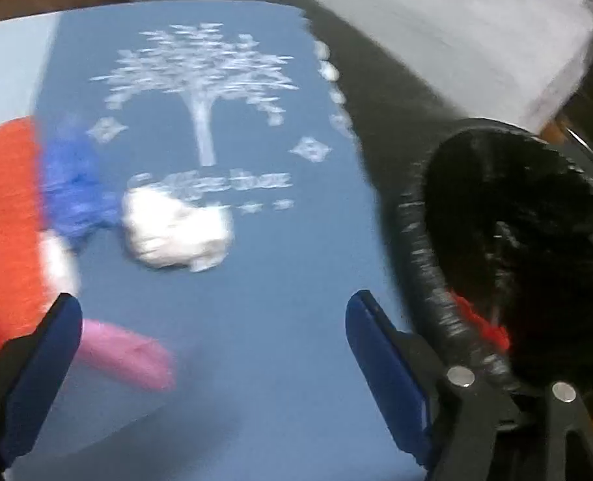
the white paper ball at (178,230) distance from viewpoint:
255 millimetres.
the blue tree-print cloth at (246,396) distance from viewpoint:
251 millimetres.
point (444,116) distance from viewpoint:
582 millimetres.
the pink wrapper at (125,353) distance from viewpoint:
213 millimetres.
point (101,141) distance from viewpoint:
316 millimetres.
point (46,108) distance from viewpoint:
321 millimetres.
the blue tree-print cloth at (246,396) to the white paper ball at (178,230) straight line:
121 millimetres.
